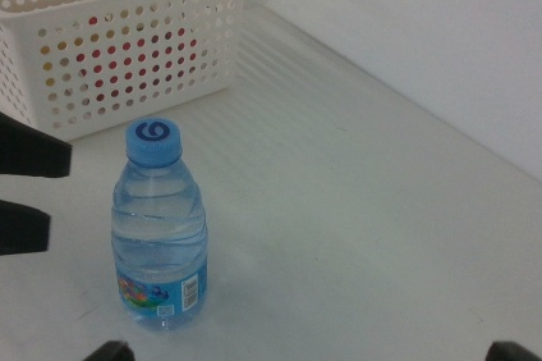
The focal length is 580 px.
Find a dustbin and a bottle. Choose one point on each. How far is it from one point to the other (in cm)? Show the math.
Dustbin: at (104, 59), depth ≈ 55.1 cm
Bottle: at (161, 238), depth ≈ 36.5 cm
Offset in the image plane ≈ 19.0 cm
Depth offset = 55.1 - 36.5 = 18.6 cm
Total distance = √(offset in the image plane² + depth offset²) = √(19.0² + 18.6²) = 26.6 cm
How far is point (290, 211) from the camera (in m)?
0.56
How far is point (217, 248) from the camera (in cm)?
51.1
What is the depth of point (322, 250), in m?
0.52
